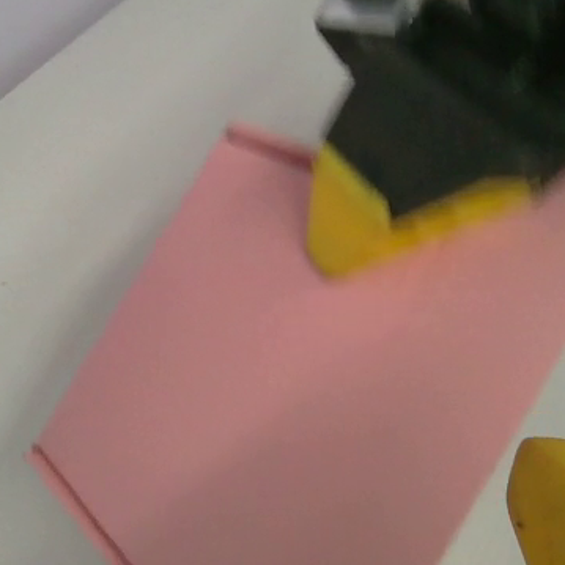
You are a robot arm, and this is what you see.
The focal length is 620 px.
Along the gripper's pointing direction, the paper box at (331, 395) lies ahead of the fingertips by 3 inches.
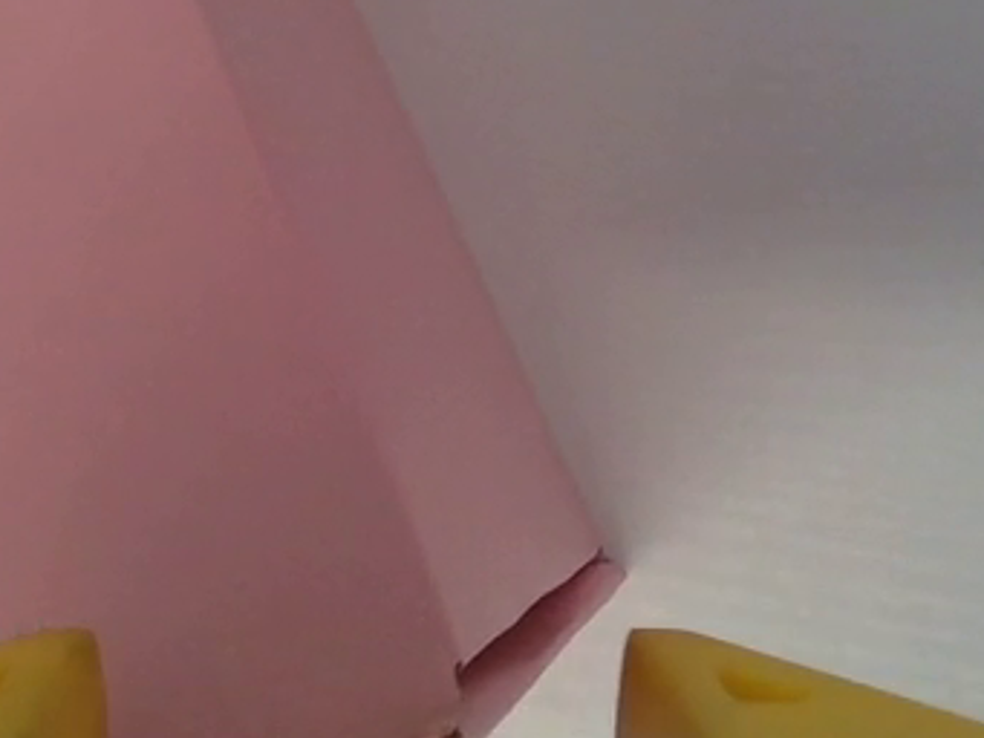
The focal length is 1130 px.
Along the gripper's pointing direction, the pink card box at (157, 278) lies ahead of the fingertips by 2 inches.
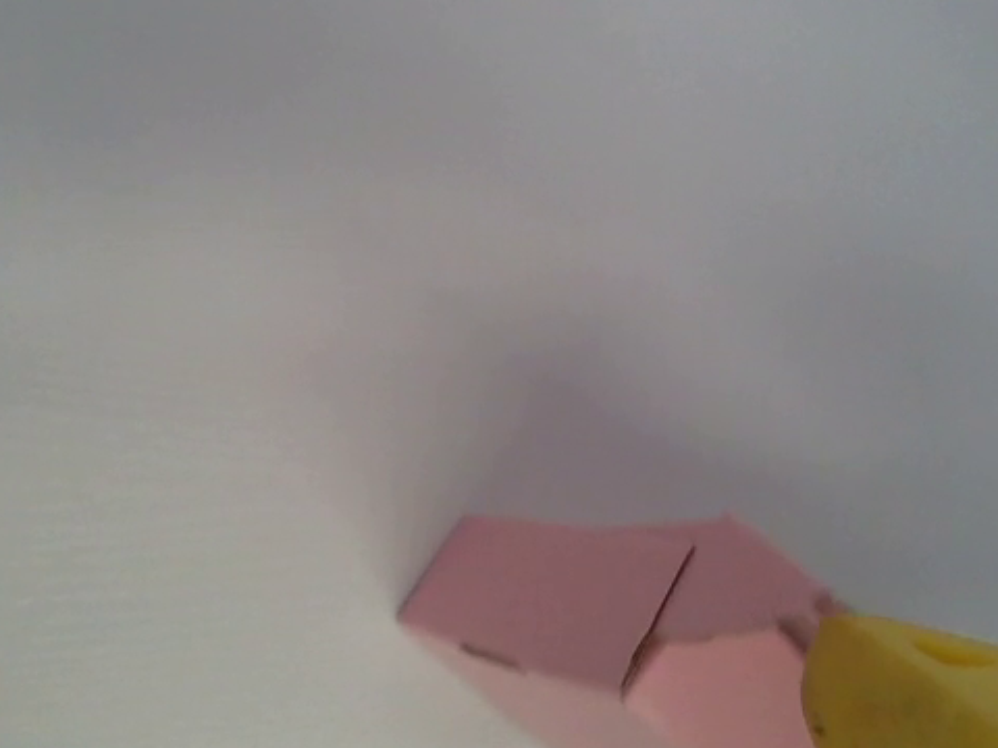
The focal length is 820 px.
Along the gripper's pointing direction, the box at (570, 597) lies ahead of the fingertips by 4 inches.
